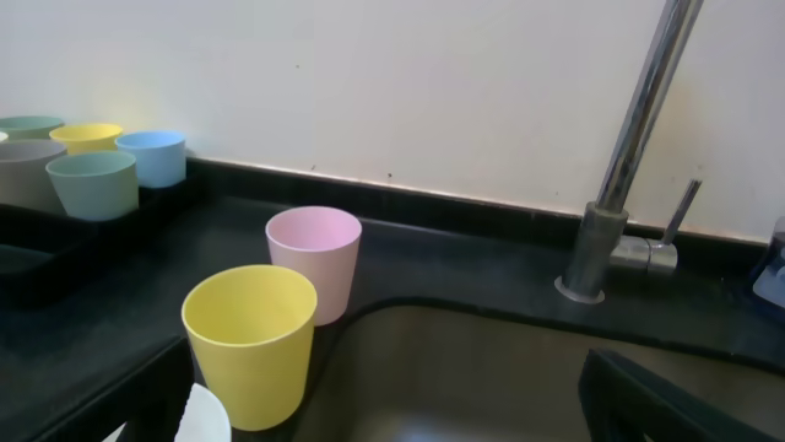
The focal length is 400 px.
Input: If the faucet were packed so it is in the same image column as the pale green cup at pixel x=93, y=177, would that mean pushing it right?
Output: no
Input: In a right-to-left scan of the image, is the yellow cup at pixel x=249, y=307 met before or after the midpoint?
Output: after
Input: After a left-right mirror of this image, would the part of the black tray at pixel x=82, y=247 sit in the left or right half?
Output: right
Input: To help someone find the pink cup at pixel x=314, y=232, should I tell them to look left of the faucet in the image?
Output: yes
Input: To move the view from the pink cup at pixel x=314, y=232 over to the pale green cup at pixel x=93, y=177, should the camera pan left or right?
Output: left
